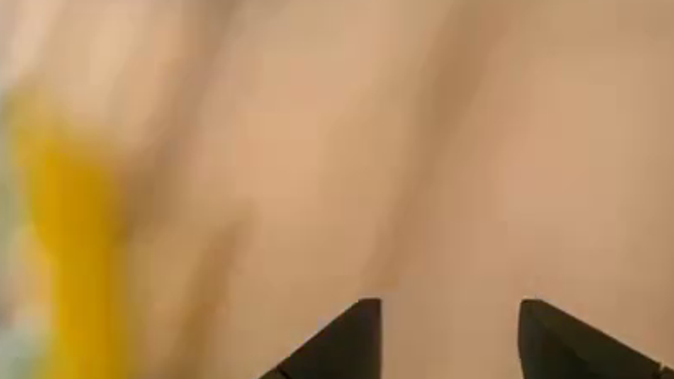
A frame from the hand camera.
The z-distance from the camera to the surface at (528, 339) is 0.093 m.
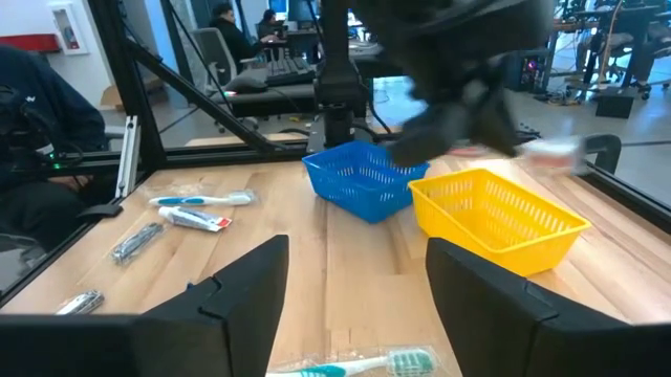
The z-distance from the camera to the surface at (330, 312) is 0.313 m.
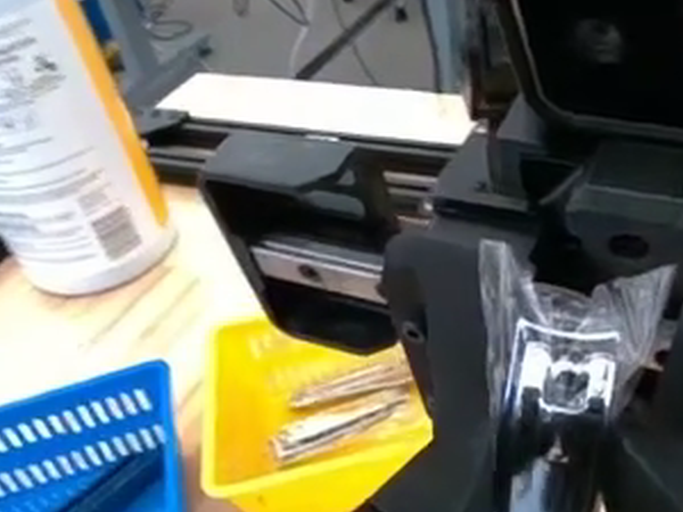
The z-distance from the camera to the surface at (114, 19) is 2.821 m.
